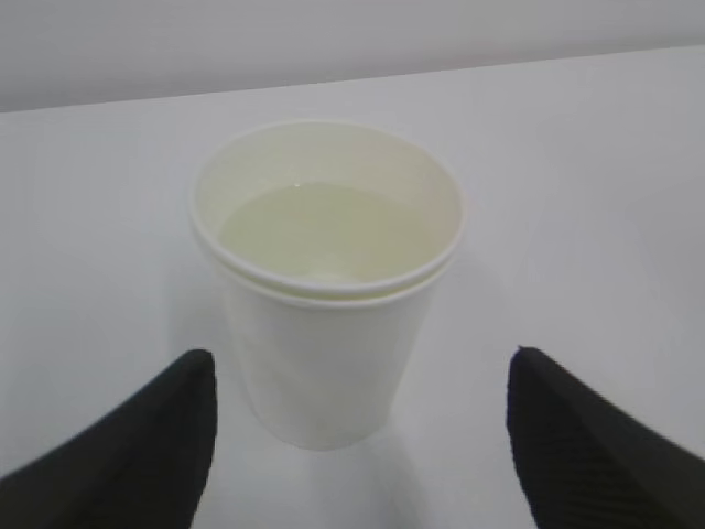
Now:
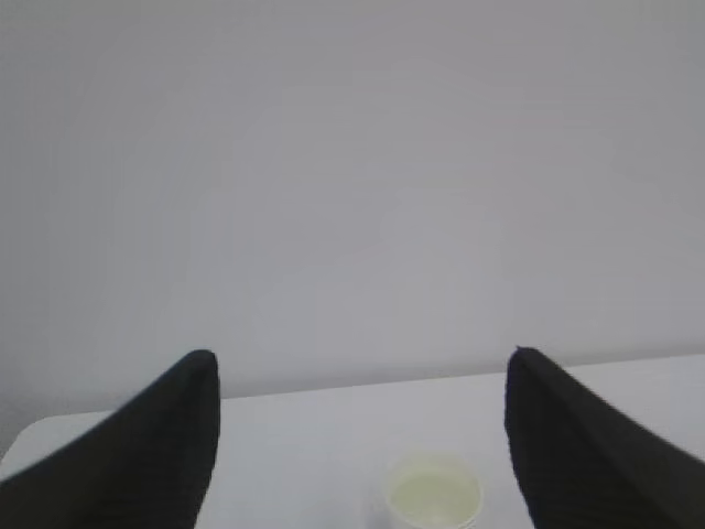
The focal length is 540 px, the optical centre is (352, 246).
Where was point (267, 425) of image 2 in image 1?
[8, 162]
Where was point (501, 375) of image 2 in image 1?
[426, 75]
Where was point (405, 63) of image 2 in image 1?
out of view
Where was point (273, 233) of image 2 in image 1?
out of view
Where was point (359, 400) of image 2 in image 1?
[196, 116]
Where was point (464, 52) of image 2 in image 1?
out of view
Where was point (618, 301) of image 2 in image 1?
out of view
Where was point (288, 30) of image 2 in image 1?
out of view
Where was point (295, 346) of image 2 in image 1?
[56, 20]
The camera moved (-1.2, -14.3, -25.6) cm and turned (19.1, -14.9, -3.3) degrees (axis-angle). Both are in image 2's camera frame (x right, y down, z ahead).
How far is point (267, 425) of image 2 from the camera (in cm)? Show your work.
In image 1: (8, 162)
Lens distortion: small
Without the rotation = (8, 162) rotated by (-19.1, 14.9, 3.3) degrees = (181, 330)
Shift in y = 330 - 425 = -95 px
Pixels from centre = 330 - 246 = 84 px
Depth = (focal length * move down - pixels from centre * move ahead) / shift = (540 * (-14.3) - 84 * (-25.6)) / (-95) = (-7722 - (-2150.4)) / (-95) = -5571.6 / (-95) = 58.6 cm
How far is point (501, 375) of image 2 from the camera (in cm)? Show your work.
In image 1: (426, 75)
Lens distortion: small
Without the rotation = (426, 75) rotated by (-19.1, 14.9, 3.3) degrees = (577, 265)
Shift in y = 265 - 375 = -110 px
Pixels from centre = 265 - 246 = 19 px
Depth = (focal length * move down - pixels from centre * move ahead) / shift = (540 * (-14.3) - 19 * (-25.6)) / (-110) = (-7722 - (-486.4)) / (-110) = -7235.6 / (-110) = 65.8 cm
